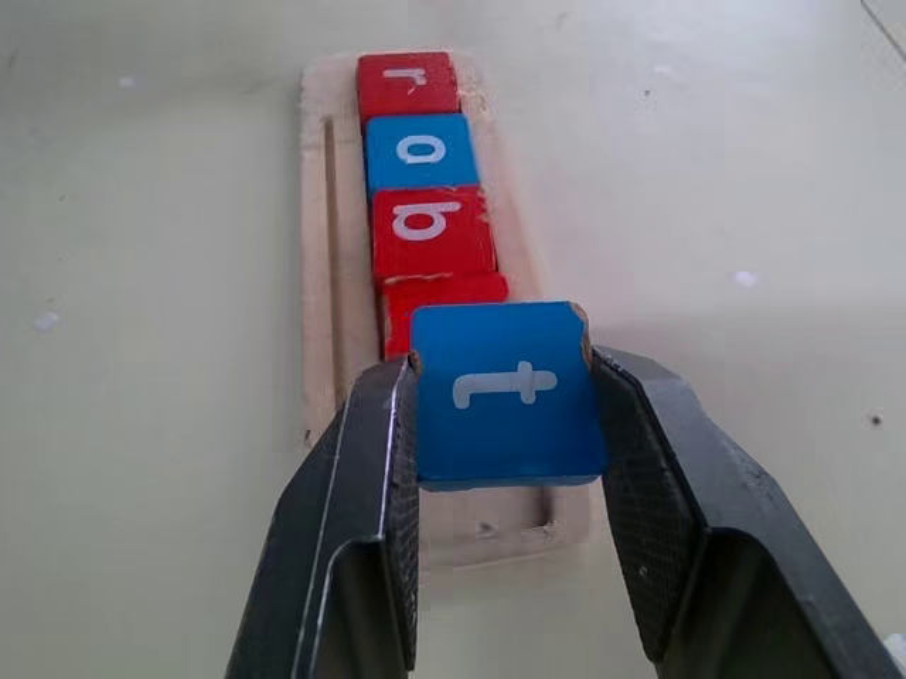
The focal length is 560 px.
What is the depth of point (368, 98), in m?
0.180
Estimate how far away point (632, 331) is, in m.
0.144
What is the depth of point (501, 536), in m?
0.115
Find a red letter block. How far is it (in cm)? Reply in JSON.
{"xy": [411, 84], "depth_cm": 18.3}
